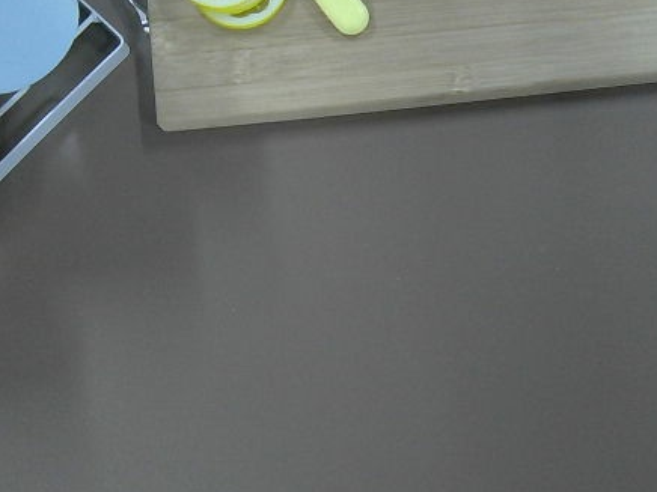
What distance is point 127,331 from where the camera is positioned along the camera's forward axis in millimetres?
417

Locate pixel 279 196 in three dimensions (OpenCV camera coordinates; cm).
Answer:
(-3.0, -3.0, 42.8)

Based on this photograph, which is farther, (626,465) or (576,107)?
(576,107)

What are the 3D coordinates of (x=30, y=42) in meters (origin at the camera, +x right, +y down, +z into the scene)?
(-0.138, -0.094, 0.330)

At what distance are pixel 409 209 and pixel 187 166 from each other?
0.452 ft

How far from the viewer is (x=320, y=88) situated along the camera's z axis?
1.381 feet

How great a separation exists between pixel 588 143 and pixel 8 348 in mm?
371

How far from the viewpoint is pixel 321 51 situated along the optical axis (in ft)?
1.390

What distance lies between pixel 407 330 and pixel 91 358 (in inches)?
7.31

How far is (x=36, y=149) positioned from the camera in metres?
0.431

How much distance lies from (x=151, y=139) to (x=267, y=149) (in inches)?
2.78

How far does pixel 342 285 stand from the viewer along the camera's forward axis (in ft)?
1.384

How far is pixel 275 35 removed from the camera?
0.424m

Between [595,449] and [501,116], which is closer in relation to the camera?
[595,449]

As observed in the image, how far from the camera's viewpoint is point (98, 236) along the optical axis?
0.425 meters

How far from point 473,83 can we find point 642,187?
0.126 meters

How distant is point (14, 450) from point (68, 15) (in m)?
0.243

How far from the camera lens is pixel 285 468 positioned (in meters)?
0.408

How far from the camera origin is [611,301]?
0.422m

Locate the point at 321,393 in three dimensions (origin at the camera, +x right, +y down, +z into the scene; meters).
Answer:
(-0.004, 0.087, 0.413)
